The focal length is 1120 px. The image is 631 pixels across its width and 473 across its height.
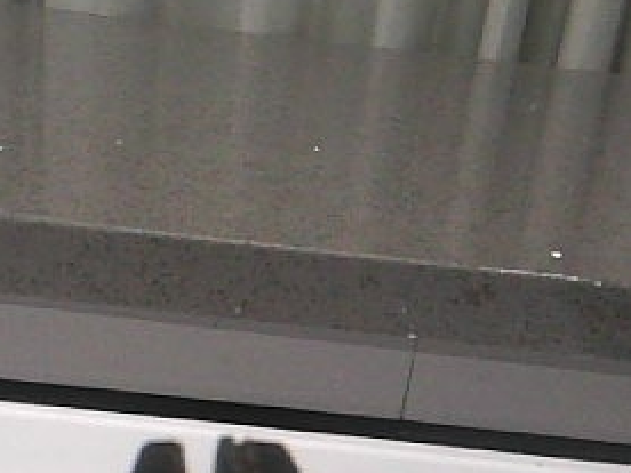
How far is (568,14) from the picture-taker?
1.152 metres

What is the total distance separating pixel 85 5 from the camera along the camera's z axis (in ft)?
3.653

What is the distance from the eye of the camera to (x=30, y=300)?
523mm

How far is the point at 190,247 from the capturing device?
0.516m

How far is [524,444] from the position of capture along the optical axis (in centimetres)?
57.1

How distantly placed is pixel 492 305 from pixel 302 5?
2.190ft

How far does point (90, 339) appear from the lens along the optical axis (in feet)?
1.753

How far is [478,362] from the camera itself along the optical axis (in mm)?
549

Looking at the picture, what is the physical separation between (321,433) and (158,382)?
3.33 inches

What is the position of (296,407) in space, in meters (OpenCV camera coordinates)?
(-0.010, 0.085, 0.556)

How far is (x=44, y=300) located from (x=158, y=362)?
0.063 m

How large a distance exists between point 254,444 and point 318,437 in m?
0.434

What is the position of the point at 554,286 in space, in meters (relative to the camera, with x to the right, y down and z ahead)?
(0.110, 0.024, 0.533)

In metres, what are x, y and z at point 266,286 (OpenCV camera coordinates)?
(-0.023, 0.024, 0.525)

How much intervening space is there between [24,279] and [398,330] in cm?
17.9

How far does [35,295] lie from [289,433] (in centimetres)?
14.0

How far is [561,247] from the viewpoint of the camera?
1.886 feet

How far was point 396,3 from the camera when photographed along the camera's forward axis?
1116mm
